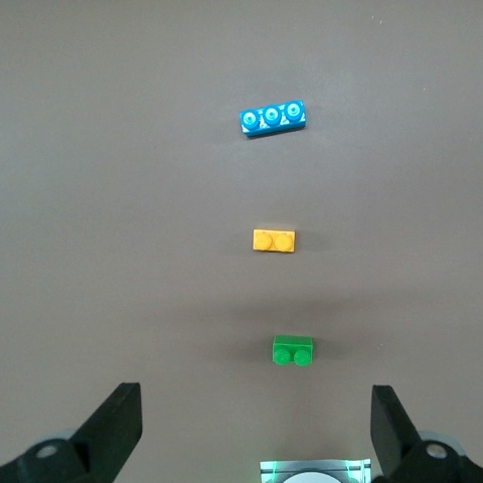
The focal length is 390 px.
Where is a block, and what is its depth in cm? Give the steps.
Location: (287, 116)
Edges: (241, 125), (305, 112)
Size in the image = √((305 − 241)² + (125 − 112)²) = 65 px
True size ≈ 9.5 cm
Distance from the camera = focal length × true size / size in the image = 390 × 9.5 / 65 = 57.0 cm
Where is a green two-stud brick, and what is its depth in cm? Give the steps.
Location: (290, 347)
Edges: (272, 349), (312, 351)
Size in the image = √((312 − 272)² + (351 − 349)²) = 40 px
True size ≈ 6.2 cm
Distance from the camera = focal length × true size / size in the image = 390 × 6.2 / 40 = 60.5 cm
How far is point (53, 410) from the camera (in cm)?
69.2
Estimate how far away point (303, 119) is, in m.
0.570
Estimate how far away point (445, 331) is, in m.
0.643
